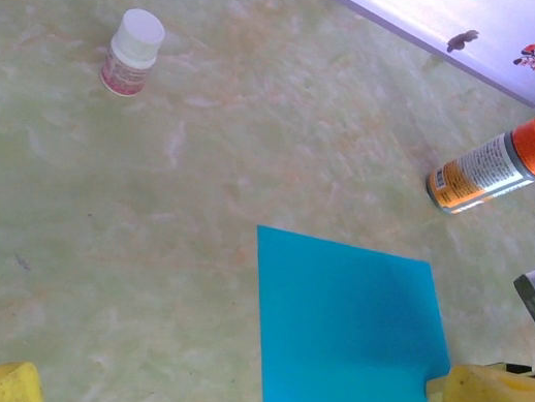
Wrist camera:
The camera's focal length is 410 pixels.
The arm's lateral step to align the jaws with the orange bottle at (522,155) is 0.246m right.
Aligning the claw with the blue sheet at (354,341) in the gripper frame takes 0.085m right and 0.148m down.
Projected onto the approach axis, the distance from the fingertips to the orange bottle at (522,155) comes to 0.279m.
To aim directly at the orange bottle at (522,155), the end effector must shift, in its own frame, down.
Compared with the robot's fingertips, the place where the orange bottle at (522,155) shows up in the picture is higher.
